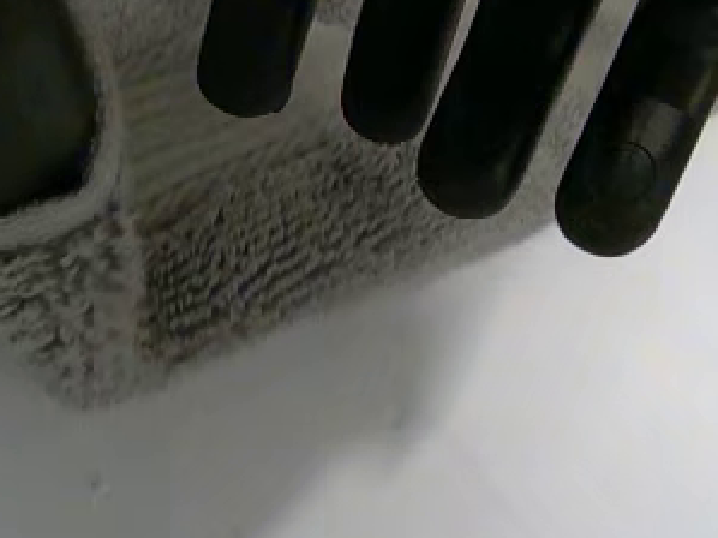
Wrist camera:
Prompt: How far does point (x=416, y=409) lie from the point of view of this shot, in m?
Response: 0.190 metres.

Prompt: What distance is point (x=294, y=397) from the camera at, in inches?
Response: 6.9 inches.

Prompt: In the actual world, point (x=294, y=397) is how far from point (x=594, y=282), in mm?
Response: 108 millimetres.

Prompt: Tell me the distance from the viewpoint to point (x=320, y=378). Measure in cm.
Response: 18.0 centimetres.

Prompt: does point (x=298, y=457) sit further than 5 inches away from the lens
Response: Yes.

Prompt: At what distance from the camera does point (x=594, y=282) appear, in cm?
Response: 25.1 centimetres.

